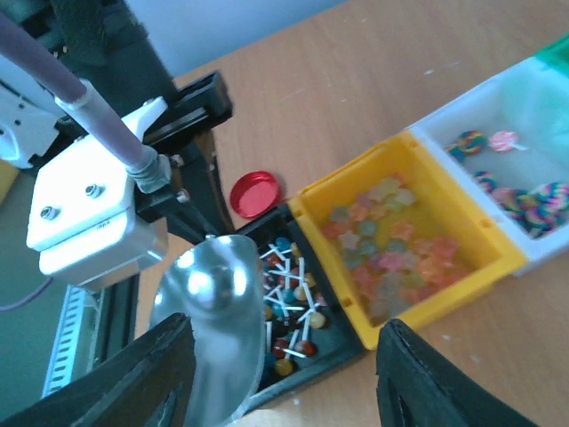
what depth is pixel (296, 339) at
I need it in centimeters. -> 32.6 cm
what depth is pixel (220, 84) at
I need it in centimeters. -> 18.3 cm
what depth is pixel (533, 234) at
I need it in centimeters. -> 28.9 cm
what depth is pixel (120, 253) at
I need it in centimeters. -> 12.4 cm
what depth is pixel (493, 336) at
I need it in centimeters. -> 27.5 cm
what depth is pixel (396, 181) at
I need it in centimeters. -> 35.6 cm
